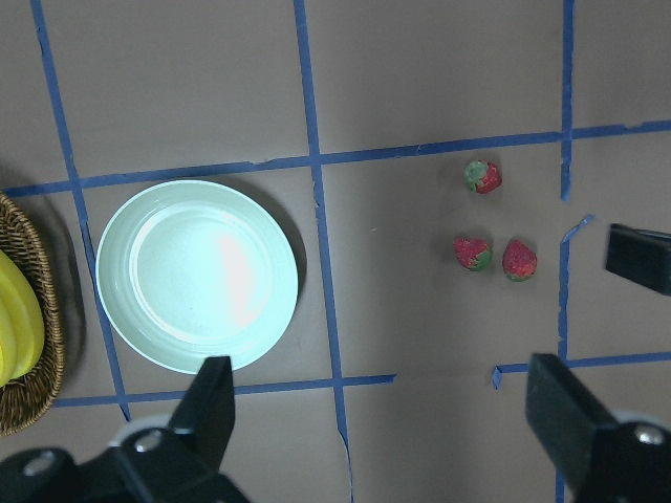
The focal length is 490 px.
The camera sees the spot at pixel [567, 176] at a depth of 0.471 m.
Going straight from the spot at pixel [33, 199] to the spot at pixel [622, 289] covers 0.598 m.
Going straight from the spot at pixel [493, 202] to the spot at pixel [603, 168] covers 0.108 m.
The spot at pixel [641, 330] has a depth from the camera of 0.507 m.
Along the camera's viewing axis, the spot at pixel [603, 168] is 0.468 m out.
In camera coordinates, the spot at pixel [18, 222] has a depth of 0.471 m.
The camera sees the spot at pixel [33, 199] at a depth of 0.486 m.
